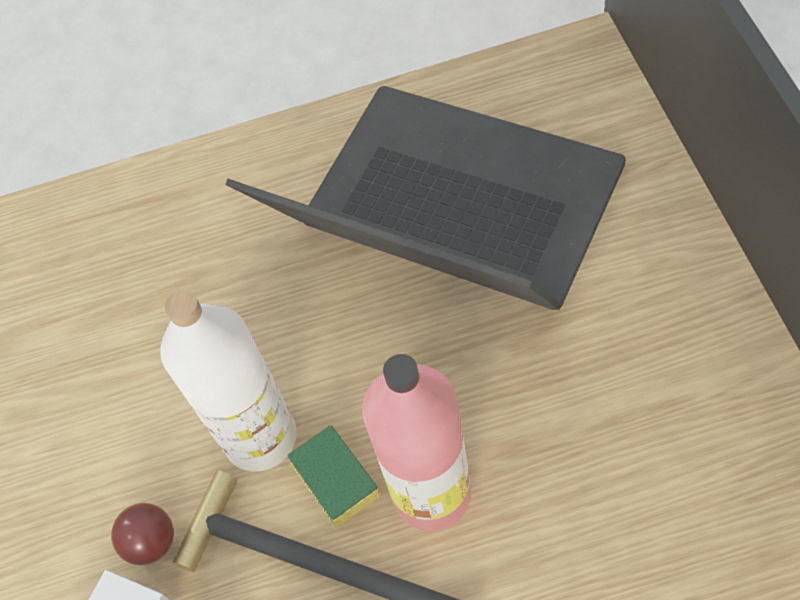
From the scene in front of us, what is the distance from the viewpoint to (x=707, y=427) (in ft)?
3.797

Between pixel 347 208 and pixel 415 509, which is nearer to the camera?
pixel 415 509

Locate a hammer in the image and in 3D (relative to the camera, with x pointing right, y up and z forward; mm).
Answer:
(284, 549), at (-124, -267, 1116)

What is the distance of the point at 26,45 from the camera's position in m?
2.669

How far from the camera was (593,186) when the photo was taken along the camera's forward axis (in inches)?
51.97

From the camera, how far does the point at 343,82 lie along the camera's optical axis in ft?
8.155

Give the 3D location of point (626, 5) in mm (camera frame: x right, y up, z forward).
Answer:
(303, 395, 1397)

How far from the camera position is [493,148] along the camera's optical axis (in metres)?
1.368

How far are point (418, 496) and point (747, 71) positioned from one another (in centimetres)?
56.2

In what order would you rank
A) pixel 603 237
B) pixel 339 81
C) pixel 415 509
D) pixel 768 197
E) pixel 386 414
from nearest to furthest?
1. pixel 386 414
2. pixel 415 509
3. pixel 768 197
4. pixel 603 237
5. pixel 339 81

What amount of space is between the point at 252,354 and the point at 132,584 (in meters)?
0.285

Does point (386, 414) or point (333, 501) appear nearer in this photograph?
point (386, 414)

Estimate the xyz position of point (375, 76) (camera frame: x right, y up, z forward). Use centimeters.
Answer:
(-5.8, 53.2, 248.4)

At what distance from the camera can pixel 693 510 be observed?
1113 mm

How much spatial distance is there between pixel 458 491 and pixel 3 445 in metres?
0.562

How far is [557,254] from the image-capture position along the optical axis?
1276 mm

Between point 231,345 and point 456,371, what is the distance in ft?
1.084

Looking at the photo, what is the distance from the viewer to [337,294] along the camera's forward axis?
1.297 meters
